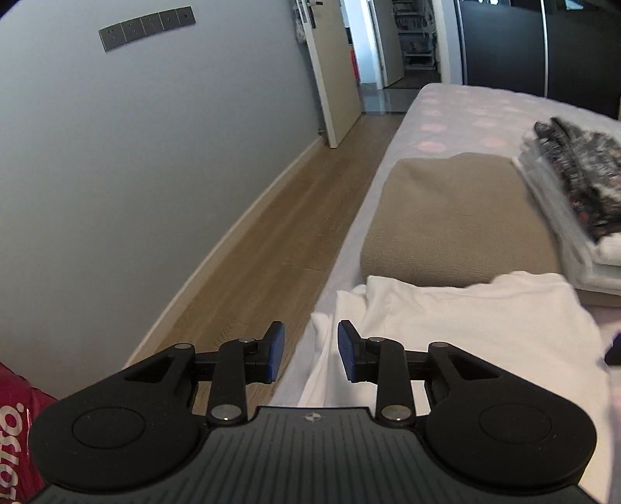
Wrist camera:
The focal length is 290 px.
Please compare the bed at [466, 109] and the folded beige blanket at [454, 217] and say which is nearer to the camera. Pretty sure it's the folded beige blanket.
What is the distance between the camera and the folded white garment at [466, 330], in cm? The depth is 21.1 cm.
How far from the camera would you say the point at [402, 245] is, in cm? Around 31.6 cm.
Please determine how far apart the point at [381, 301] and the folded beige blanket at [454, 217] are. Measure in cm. Roughly 16.9 cm in a straight line.
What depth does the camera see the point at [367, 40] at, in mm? The camera is 2503 mm from the point at [367, 40].
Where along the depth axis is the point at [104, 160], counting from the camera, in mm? Estimated at 675 mm.
